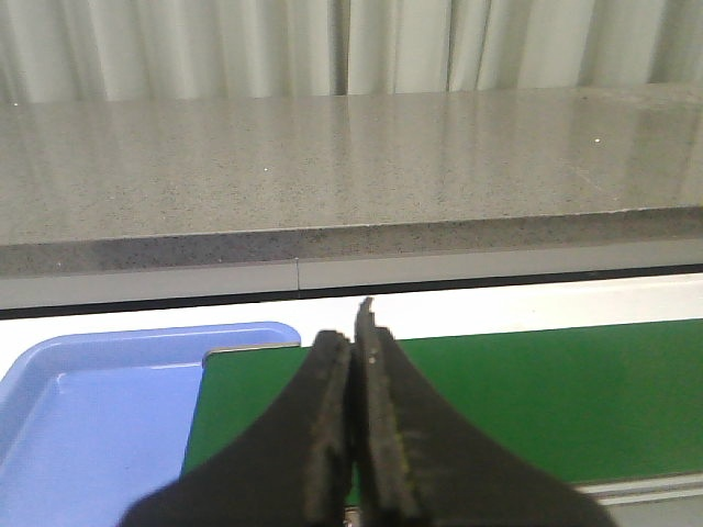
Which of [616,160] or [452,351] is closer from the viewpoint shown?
[452,351]

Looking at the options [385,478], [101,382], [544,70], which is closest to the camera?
[385,478]

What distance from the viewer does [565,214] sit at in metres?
0.60

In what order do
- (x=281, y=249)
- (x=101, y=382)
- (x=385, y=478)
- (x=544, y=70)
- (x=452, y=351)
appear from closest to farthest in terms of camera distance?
(x=385, y=478)
(x=452, y=351)
(x=101, y=382)
(x=281, y=249)
(x=544, y=70)

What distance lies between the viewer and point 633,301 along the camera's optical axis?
1.976 ft

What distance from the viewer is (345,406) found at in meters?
0.10

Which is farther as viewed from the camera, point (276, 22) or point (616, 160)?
point (276, 22)

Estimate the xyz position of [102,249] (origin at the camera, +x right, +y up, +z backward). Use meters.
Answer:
(-0.266, -0.011, -0.578)

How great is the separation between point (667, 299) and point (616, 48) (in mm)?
826

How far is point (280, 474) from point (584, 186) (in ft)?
2.20

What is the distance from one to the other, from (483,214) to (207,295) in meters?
0.33

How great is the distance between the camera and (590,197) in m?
0.63

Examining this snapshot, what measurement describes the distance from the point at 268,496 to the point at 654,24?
4.488ft

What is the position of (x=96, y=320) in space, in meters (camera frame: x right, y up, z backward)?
(-0.283, -0.089, -0.599)

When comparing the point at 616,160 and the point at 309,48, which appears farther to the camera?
the point at 309,48

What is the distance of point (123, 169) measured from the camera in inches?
29.98

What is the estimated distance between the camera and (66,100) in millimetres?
1139

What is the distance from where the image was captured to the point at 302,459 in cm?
7.0

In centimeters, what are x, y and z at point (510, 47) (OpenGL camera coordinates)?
(34.3, 41.6, -117.8)

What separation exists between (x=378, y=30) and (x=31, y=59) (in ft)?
2.29

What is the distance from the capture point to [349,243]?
0.60 m

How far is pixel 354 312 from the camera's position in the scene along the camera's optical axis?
0.60 metres

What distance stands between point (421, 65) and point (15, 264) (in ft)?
2.83
